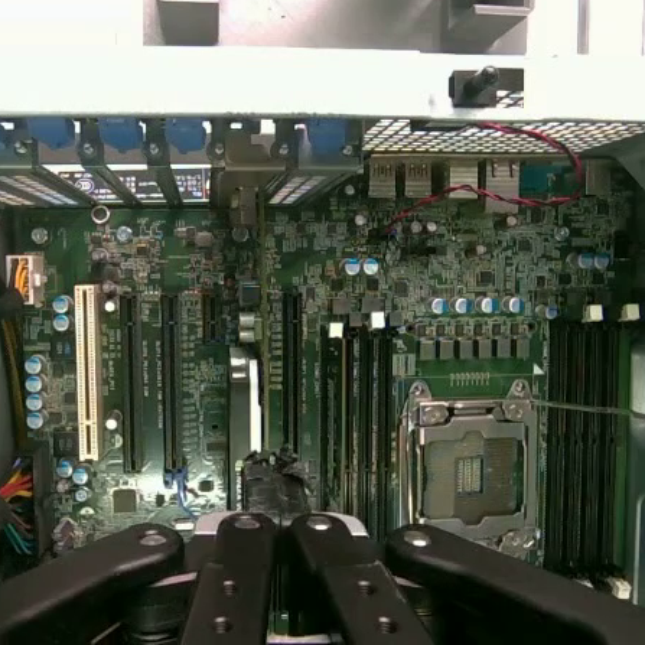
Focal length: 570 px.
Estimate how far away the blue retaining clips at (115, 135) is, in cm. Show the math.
Actual size ≈ 1.2 cm
Opposite edges: (100, 135), (142, 135)
Size in the image = 142 - 100 = 42 px
Depth = focal length * actual size / size in the image = 570 * 1.2 / 42 = 16.3 cm
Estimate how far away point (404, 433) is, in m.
0.298
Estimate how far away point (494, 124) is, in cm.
18.1
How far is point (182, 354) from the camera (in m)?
0.291
